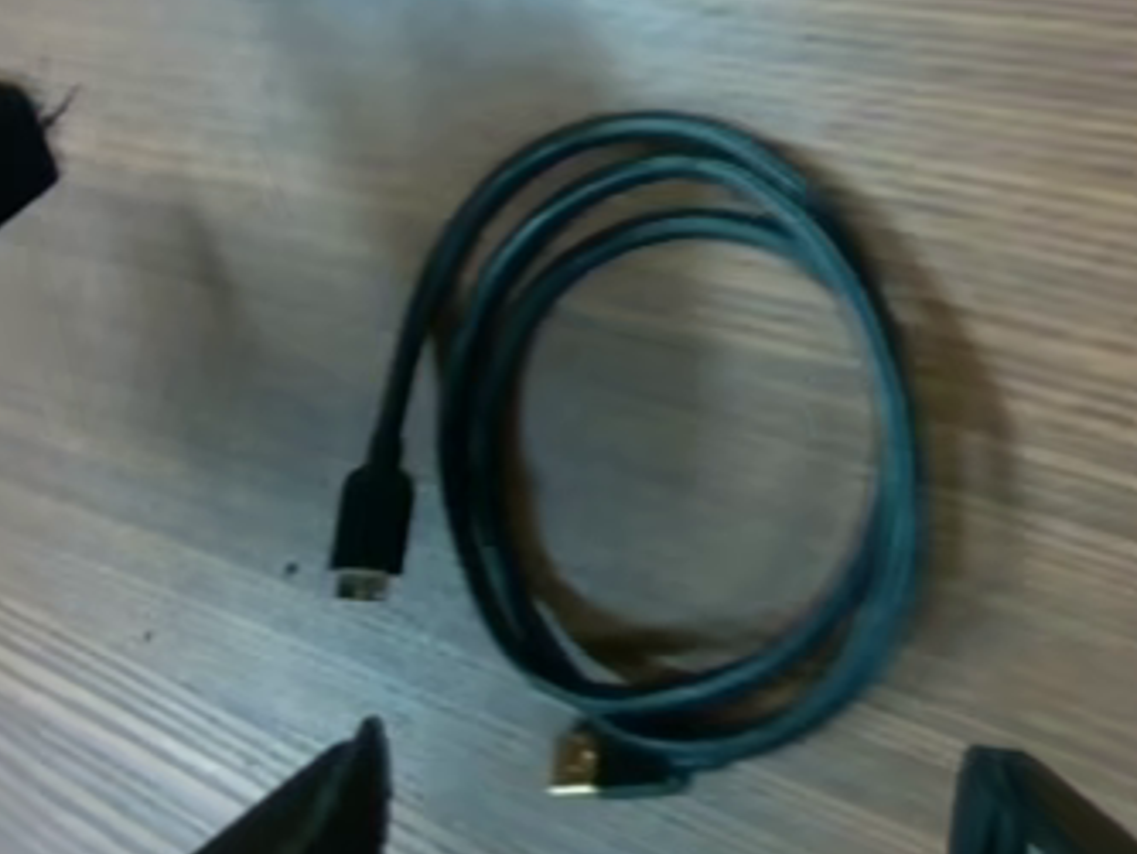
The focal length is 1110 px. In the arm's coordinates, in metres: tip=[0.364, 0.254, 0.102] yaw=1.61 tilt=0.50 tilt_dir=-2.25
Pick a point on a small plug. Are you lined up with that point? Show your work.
Small plug: at (380, 493)
Where the gripper would land: (921, 538)
Gap right in the image ≈ -0.107 m
Gap up in the image ≈ 0.001 m
Image right, in the arm's axes = (cos(yaw), sin(yaw)) = (cos(1.61), sin(1.61)) = (-0.039, 0.999)
Image up, in the arm's axes = (-sin(yaw), cos(yaw)) = (-0.999, -0.039)
Move = gap right * image right + gap up * image up = -0.107 * (-0.039, 0.999) + 0.001 * (-0.999, -0.039) = (0.003, -0.107) m
Goal = tip + move = (0.364, 0.254) + (0.003, -0.107) = (0.367, 0.147) m
Distance to move = sqrt(0.003^2 + (-0.107)^2) = 0.107 m
Lined up (within 0.02 m)? 0.107 >= 0.02, so no
